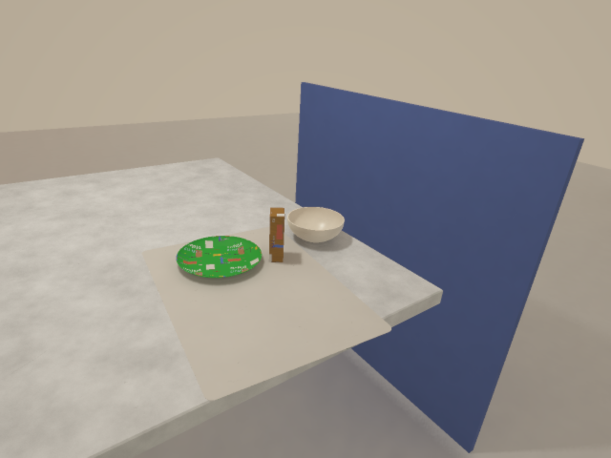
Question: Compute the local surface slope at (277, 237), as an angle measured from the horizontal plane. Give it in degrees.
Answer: 90

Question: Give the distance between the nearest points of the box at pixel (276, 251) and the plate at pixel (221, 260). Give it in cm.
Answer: 1.3

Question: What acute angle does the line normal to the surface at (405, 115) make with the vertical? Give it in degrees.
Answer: 90

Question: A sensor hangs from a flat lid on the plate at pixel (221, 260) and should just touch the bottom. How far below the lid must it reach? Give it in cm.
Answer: 1.2

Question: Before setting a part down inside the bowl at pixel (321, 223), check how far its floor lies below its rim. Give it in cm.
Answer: 4.2

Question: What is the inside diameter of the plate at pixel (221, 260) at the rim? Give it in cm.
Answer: 14.7

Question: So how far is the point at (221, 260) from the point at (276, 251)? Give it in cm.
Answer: 10.1

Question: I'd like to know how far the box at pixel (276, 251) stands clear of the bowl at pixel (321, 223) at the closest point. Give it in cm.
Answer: 3.4

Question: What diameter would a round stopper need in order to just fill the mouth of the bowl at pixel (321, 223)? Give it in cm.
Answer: 11.2

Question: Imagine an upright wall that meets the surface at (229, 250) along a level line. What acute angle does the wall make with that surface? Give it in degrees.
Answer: 89

